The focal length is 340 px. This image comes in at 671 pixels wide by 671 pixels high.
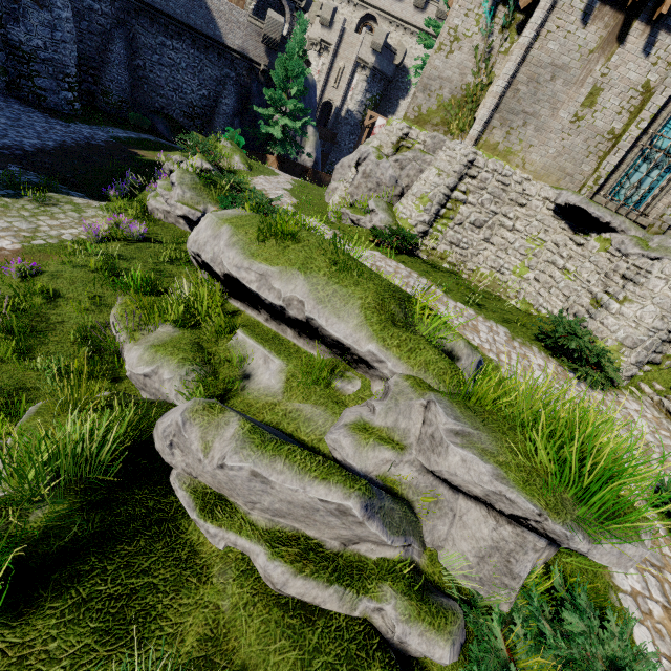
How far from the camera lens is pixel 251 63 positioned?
92.1ft

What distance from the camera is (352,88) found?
140 ft

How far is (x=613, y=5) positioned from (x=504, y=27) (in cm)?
419

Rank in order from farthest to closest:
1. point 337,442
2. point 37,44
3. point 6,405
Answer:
1. point 37,44
2. point 6,405
3. point 337,442

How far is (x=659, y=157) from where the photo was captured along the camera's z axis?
40.2 feet

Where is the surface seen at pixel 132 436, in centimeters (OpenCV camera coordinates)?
(-264, 132, 437)

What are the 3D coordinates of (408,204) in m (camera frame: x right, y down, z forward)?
(3.01, -5.39, 13.86)

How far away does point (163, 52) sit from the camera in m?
26.8

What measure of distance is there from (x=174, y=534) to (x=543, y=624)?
3.67 metres

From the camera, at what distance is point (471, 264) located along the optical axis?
46.9 feet

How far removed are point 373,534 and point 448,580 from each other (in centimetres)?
135

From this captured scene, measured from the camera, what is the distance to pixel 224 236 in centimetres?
720

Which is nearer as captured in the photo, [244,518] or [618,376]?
[244,518]

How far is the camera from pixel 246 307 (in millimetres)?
7672

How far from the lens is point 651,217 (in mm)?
12977

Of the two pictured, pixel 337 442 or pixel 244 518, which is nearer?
pixel 244 518

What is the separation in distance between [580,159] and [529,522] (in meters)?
15.0

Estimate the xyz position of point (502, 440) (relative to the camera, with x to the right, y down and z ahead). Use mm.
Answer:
(1795, 1131, 3602)

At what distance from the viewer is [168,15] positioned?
2530cm

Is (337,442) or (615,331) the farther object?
(615,331)

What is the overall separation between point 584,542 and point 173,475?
3894 millimetres

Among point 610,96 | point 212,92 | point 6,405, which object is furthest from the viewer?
point 212,92

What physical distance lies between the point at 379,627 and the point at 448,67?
19412 millimetres
